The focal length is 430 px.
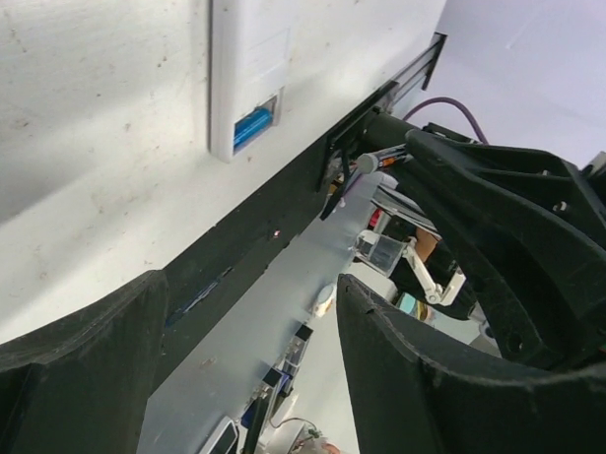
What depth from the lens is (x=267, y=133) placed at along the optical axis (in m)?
0.299

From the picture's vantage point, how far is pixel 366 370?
0.341 feet

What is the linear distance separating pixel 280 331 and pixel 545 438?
67.1cm

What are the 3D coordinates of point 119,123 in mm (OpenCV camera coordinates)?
(-75, -43, 169)

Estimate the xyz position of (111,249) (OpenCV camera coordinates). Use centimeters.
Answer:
(-9.5, 1.1, 20.3)

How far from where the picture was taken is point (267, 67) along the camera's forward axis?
0.719 feet

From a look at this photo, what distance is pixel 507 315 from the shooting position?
0.652 feet

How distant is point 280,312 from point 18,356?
0.562 metres

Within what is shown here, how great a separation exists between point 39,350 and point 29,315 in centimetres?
12.2

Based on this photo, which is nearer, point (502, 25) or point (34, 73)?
point (34, 73)

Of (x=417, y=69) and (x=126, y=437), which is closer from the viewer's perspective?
(x=126, y=437)

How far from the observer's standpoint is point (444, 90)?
0.752 meters

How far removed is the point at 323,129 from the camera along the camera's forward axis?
405 mm

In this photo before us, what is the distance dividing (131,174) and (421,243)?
1.536 metres

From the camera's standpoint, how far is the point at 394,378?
82 millimetres

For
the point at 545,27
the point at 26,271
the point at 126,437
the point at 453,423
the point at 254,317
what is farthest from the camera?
the point at 545,27

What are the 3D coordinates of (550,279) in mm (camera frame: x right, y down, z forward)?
(109, 23, 197)

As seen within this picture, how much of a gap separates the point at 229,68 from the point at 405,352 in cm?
16.1

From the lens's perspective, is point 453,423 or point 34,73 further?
point 34,73

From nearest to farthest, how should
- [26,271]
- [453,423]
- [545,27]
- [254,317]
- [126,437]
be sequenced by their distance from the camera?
[453,423] < [126,437] < [26,271] < [254,317] < [545,27]

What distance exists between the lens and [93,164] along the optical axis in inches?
6.56

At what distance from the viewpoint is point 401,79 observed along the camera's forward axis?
0.586 meters

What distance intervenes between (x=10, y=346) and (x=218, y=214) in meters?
0.214
